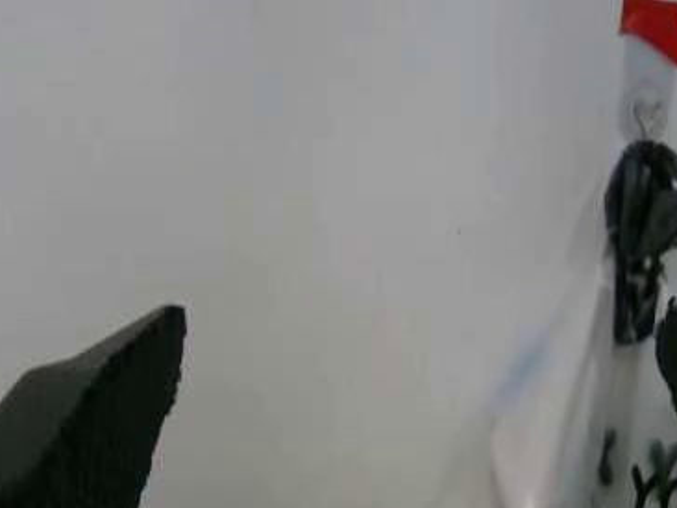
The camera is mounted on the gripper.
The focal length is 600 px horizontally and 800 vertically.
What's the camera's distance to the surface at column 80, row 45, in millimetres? I'd say 401 millimetres.
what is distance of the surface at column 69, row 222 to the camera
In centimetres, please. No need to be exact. That's 40 centimetres.
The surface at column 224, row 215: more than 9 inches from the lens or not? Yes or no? yes
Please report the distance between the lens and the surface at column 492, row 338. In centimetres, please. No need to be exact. Somewhere near 44 centimetres.
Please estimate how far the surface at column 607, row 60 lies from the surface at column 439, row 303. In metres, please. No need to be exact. ~0.18 metres
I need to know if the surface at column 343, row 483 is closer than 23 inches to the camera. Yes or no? yes
